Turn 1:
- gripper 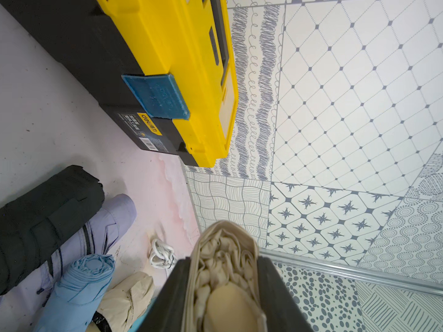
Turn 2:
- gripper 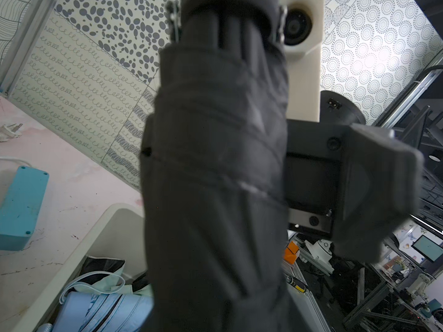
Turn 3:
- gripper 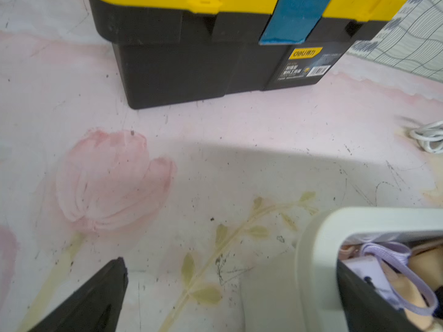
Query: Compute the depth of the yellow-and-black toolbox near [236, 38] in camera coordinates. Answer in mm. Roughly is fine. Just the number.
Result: 193
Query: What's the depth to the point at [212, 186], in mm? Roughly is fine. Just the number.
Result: 242
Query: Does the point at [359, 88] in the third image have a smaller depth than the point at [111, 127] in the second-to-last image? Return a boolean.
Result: True
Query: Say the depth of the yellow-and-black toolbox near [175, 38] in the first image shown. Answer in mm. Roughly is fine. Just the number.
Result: 176
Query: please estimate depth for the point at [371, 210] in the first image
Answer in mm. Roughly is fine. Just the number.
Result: 599
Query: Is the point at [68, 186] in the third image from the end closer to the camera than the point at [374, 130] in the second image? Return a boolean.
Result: False
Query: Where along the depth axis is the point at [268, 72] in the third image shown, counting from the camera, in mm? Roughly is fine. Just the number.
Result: 287
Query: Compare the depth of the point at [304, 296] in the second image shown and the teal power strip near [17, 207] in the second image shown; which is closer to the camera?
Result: teal power strip near [17, 207] in the second image shown
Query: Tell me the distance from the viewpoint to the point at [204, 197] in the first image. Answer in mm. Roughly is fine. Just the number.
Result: 756
